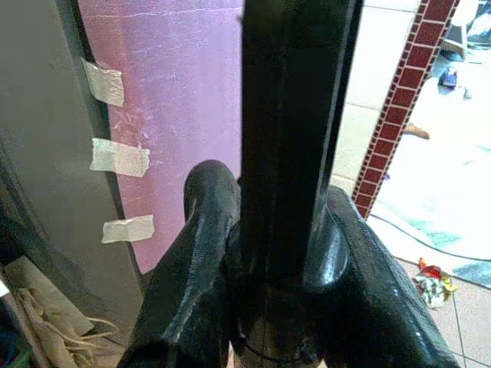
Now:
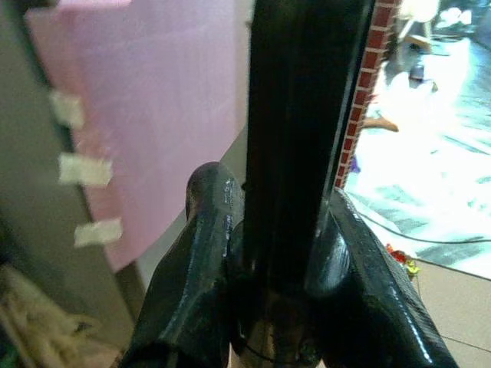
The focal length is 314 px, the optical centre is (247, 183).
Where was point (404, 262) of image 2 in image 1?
[440, 279]
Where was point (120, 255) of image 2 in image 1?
[148, 256]
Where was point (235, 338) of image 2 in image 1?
on the gripper
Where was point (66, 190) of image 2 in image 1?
[95, 180]
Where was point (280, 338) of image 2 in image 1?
on the gripper
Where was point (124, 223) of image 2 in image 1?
[157, 221]
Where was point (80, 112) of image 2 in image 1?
[119, 89]
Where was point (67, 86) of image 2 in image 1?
[107, 55]
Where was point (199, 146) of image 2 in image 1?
[236, 141]
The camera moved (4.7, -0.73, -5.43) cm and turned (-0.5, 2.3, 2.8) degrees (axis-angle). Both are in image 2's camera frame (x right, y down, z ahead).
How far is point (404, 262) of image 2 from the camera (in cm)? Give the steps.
Same point in image 1: (440, 279)
Lens distortion: small
Corrected for the turn = (440, 279) rotated by (0.5, -2.3, -2.8) degrees = (427, 265)
Parallax in x = 427 - 404 = 23 px
Pixels from centre = 427 - 247 = 180 px
Depth = (focal length · move right - pixels from centre · move ahead) / parallax = (314 · 4.7 - 180 · (-5.43)) / 23 = (1475.8 - (-977.4)) / 23 = 2453.2 / 23 = 106.7 cm
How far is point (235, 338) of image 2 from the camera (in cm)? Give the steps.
Same point in image 1: it moves with the camera, so can't triangulate
Depth by eye ≈ 6.7 cm
